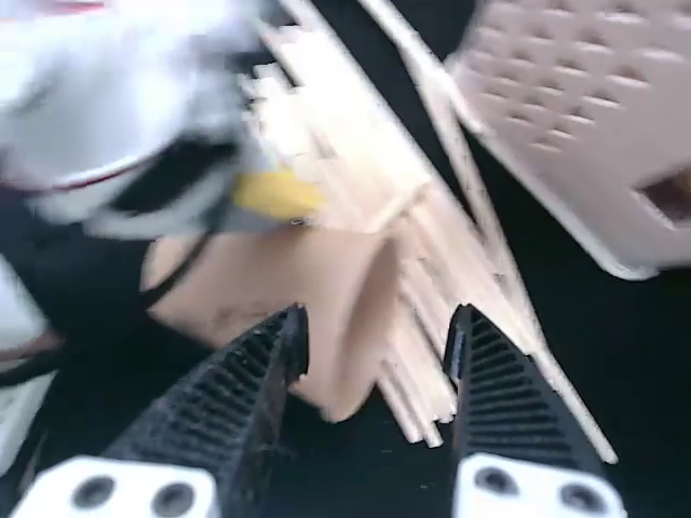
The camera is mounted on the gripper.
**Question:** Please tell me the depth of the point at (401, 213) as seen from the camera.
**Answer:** 9.1 in.

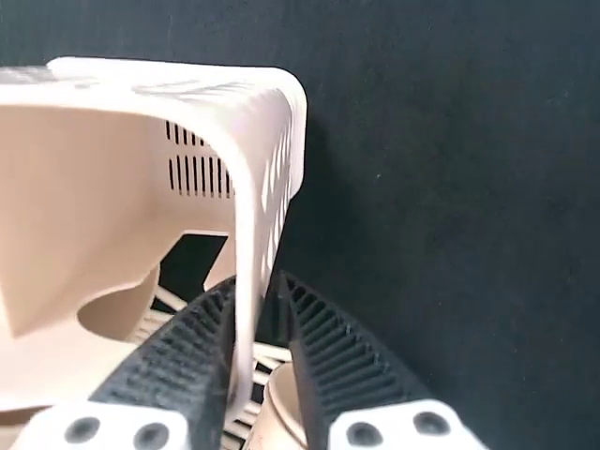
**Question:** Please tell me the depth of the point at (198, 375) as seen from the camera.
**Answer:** 3.5 in.

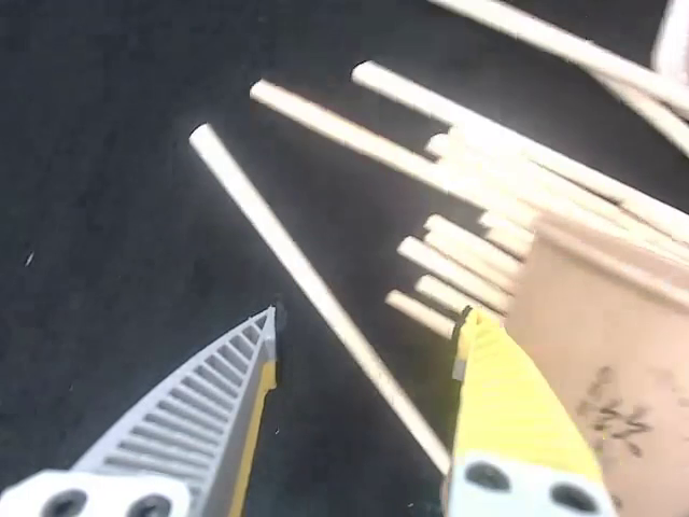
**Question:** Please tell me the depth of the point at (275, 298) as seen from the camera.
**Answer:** 6.4 in.

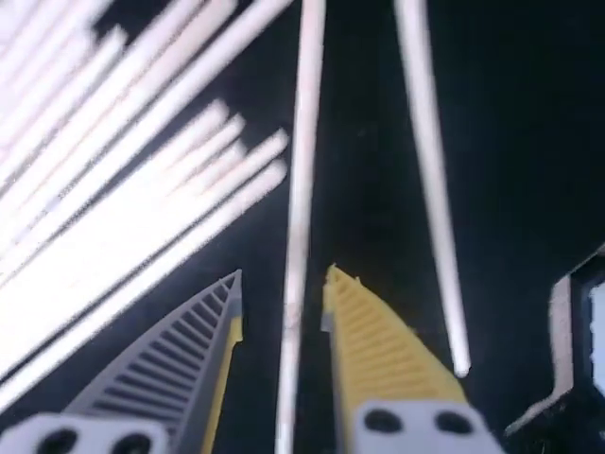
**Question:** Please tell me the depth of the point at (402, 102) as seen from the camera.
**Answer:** 5.2 in.

